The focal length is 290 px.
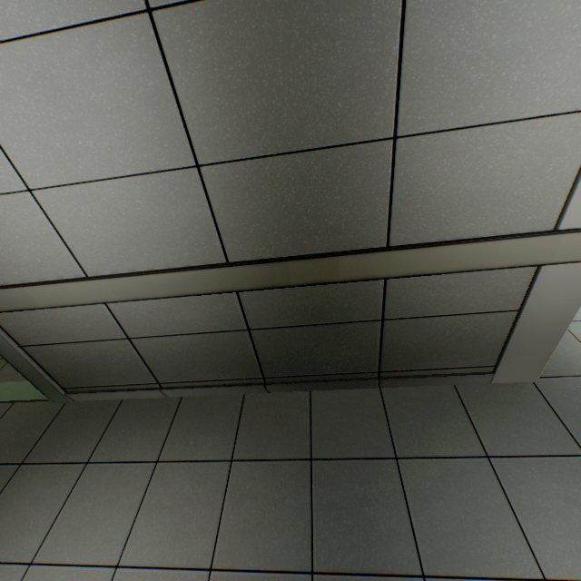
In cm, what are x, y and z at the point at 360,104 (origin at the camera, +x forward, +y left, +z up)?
(108, -26, 69)

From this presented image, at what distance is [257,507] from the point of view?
161cm

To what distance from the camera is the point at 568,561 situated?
128 cm

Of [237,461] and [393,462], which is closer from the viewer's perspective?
[393,462]

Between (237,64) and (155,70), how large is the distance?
0.98 feet

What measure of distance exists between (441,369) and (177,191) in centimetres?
193

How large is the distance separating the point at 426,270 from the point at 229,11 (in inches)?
51.0

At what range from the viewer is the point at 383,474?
165 centimetres

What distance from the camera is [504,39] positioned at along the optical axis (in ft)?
3.13

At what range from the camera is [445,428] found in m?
1.80

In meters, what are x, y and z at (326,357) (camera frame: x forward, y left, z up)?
(1.94, -0.24, -0.45)

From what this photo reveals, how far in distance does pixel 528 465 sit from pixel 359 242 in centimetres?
154

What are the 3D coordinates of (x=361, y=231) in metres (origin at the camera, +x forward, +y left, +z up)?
(1.39, -0.34, 0.28)

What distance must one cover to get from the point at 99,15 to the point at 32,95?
0.42 m

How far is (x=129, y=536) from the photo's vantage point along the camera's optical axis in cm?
158

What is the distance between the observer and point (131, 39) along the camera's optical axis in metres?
1.00

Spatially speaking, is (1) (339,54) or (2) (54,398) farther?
(2) (54,398)

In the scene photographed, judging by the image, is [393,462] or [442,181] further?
[393,462]

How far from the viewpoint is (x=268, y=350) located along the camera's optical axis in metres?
1.93

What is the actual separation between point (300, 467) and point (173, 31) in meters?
2.13

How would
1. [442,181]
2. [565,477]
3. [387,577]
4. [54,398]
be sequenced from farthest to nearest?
[54,398], [565,477], [387,577], [442,181]

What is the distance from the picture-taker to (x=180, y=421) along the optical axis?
2094mm

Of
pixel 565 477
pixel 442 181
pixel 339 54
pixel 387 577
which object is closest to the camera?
pixel 339 54
